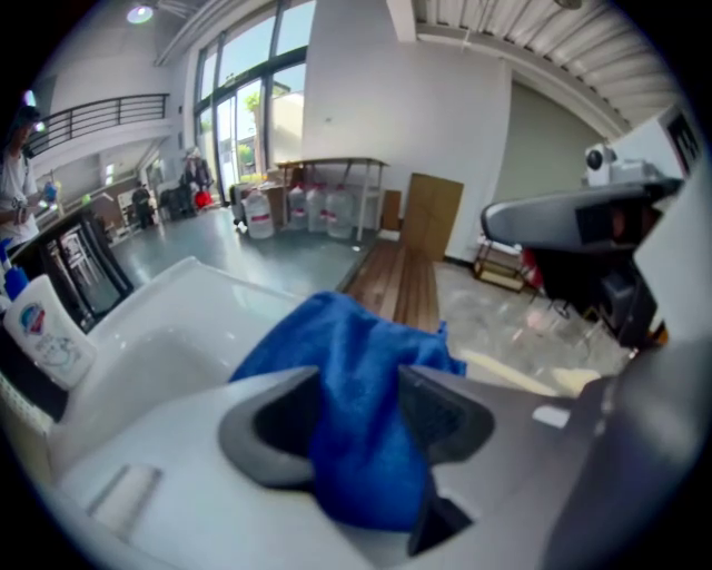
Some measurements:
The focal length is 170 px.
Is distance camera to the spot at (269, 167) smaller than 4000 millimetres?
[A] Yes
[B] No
[A]
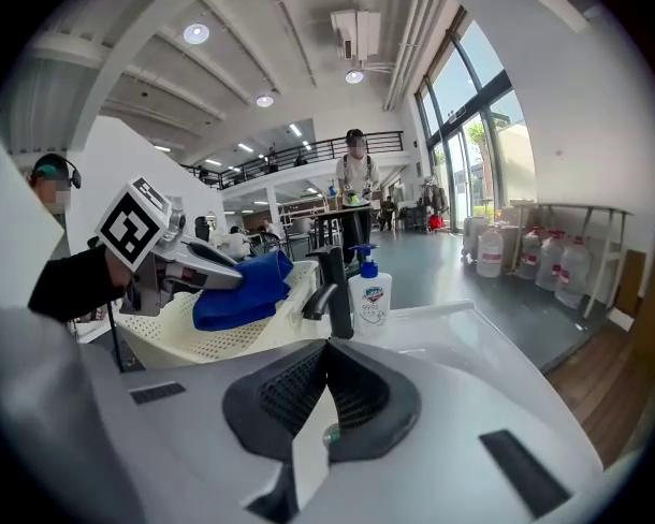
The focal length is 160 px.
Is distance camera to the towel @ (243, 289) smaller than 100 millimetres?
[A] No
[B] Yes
[A]
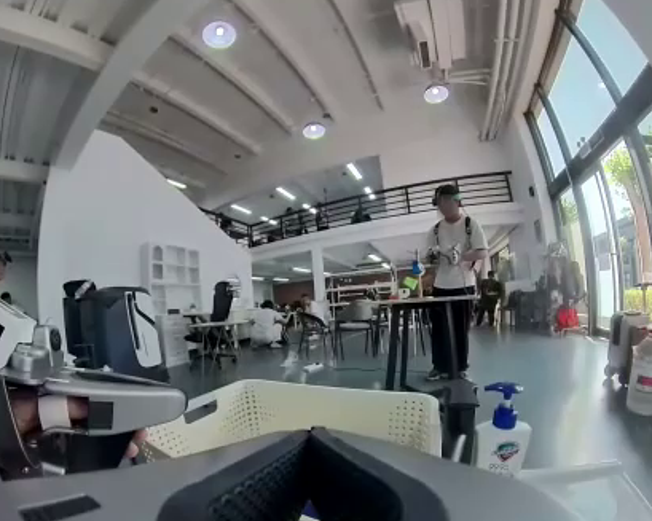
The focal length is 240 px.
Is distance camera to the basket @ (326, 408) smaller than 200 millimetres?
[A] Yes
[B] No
[B]
